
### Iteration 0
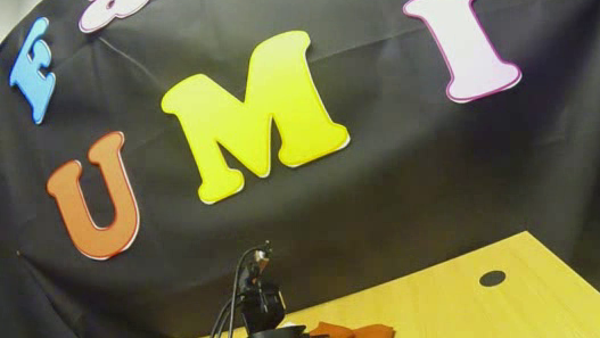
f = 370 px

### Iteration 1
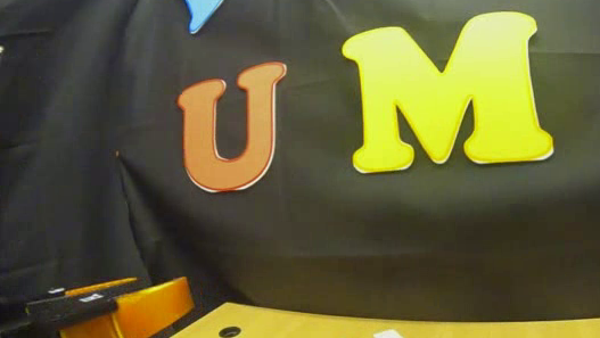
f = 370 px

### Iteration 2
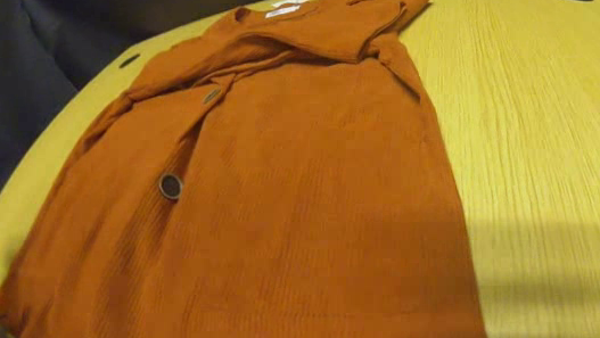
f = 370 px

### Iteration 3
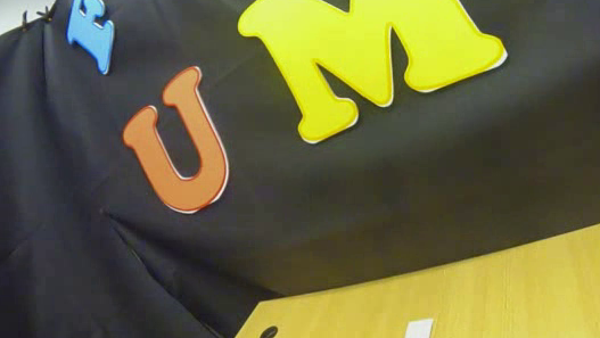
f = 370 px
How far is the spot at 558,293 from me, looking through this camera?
15.1 inches
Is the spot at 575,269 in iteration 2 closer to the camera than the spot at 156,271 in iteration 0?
yes
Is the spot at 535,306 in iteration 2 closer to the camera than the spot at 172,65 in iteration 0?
yes
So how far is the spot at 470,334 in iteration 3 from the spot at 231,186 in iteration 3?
20.9 inches
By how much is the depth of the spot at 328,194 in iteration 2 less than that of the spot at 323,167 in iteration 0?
21.4 inches
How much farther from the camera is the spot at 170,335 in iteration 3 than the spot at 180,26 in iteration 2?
7.9 inches
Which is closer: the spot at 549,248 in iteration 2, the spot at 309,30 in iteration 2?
the spot at 549,248 in iteration 2
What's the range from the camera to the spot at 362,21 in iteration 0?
28.4 inches
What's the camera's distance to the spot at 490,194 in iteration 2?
6.6 inches
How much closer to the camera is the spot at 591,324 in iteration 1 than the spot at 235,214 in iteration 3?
13.1 inches
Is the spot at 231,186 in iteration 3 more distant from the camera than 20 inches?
yes
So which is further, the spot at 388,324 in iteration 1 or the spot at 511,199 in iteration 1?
the spot at 388,324 in iteration 1
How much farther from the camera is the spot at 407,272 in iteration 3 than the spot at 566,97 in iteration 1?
6.5 inches
